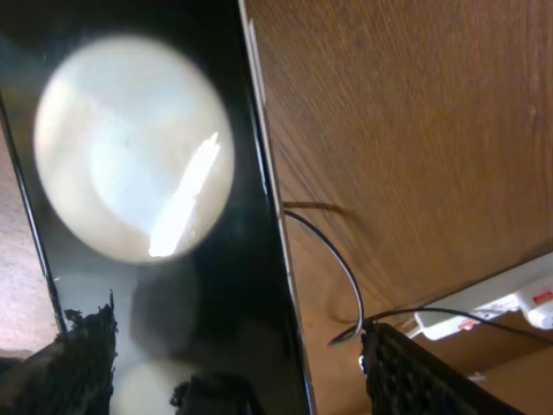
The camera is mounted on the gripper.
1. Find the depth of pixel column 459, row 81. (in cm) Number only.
23
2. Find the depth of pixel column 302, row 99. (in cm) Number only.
21
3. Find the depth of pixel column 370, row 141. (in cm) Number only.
24
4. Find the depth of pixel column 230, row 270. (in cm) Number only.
9
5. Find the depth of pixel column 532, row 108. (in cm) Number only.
26
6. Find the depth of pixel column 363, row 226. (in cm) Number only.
31
